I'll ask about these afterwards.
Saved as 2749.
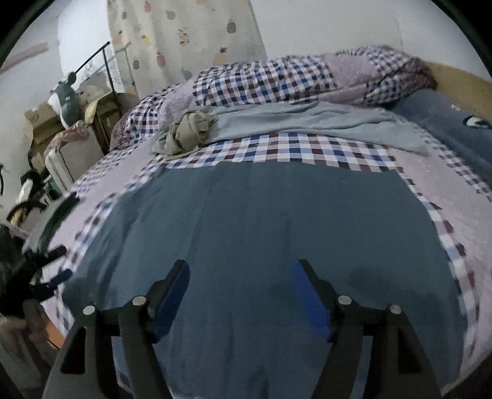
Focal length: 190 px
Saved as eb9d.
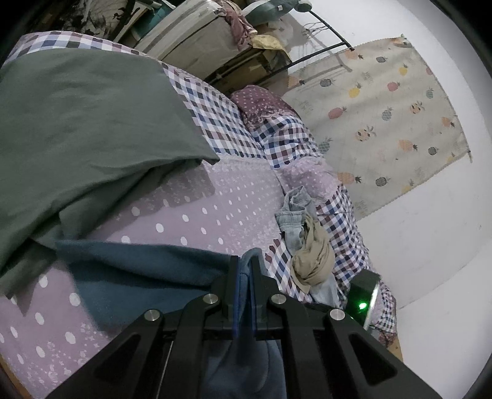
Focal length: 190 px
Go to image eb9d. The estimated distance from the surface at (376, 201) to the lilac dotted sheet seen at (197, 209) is 135.1 centimetres.
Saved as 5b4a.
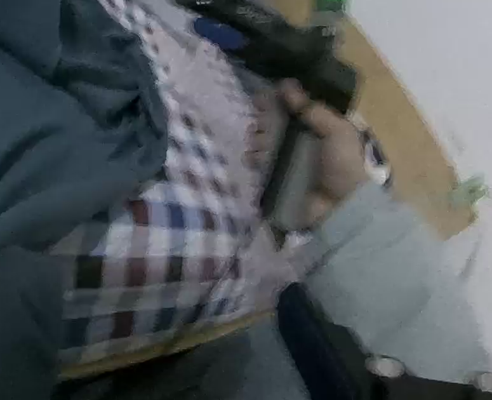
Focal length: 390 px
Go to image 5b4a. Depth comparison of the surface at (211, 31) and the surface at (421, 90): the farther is the surface at (421, 90).
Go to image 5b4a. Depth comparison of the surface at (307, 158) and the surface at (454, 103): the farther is the surface at (454, 103).
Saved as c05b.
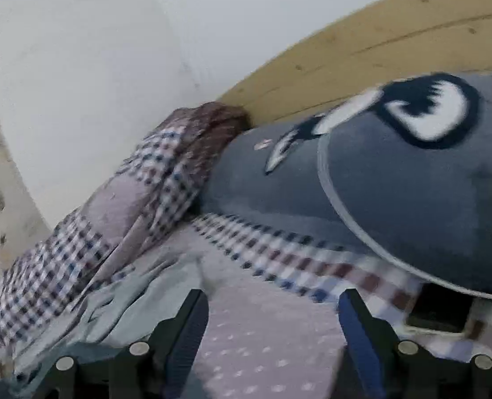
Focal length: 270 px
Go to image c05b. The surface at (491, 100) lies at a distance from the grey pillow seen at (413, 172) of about 14.9 centimetres.
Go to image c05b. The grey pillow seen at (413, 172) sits 23.6 centimetres from the camera.
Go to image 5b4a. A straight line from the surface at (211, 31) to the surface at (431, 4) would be 110.1 centimetres long.
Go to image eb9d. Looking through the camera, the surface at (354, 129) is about 105.4 centimetres away.
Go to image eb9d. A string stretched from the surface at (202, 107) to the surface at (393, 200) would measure 136.8 centimetres.
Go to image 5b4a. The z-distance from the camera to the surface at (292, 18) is 125.2 centimetres.
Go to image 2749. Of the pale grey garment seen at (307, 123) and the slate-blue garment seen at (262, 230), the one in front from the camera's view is the slate-blue garment.
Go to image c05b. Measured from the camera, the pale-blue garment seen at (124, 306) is 53.7 centimetres away.
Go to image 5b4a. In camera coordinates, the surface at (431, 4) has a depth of 108.8 centimetres.
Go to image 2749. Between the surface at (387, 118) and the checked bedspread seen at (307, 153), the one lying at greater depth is the surface at (387, 118).
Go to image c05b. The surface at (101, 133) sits 121.5 centimetres from the camera.
